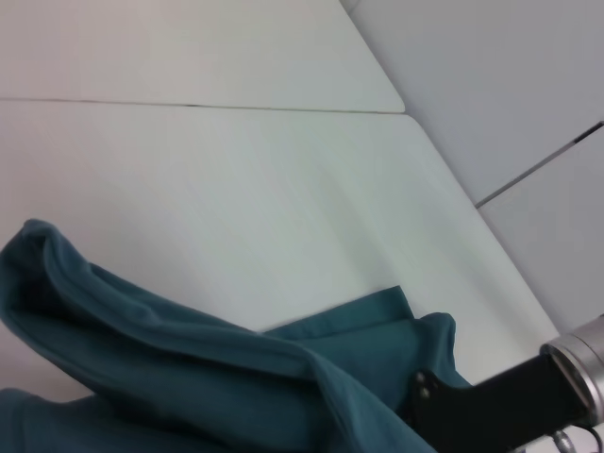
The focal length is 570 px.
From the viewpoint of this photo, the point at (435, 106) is 34.6 in away.
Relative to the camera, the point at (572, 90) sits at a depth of 29.7 in.
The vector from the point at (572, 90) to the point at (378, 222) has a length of 13.2 in.
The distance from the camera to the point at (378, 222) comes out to 25.6 in.
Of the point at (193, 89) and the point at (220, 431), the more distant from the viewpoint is the point at (193, 89).
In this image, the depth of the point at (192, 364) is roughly 13.2 in.
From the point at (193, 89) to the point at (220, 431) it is 13.2 in.
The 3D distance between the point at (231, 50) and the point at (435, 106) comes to 14.7 in.
